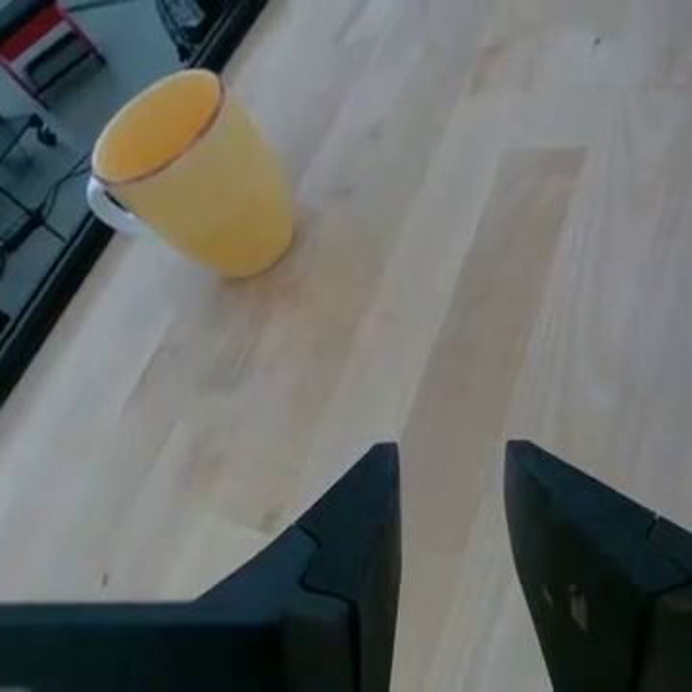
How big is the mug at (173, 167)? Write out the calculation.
Real size ≈ 11.7 cm
Edges: (129, 102), (245, 275)
Apparent size = √((245 - 129)² + (275 - 102)²) = 208 px
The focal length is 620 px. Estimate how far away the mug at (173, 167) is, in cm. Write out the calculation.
Distance = focal length × real size / apparent size = 620 × 11.7 / 208 = 34.9 cm
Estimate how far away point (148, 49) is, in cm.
290.1
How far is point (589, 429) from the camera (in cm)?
26.6
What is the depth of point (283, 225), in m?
0.385
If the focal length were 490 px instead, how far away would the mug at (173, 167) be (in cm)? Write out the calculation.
Distance = focal length × real size / apparent size = 490 × 11.7 / 208 = 27.6 cm
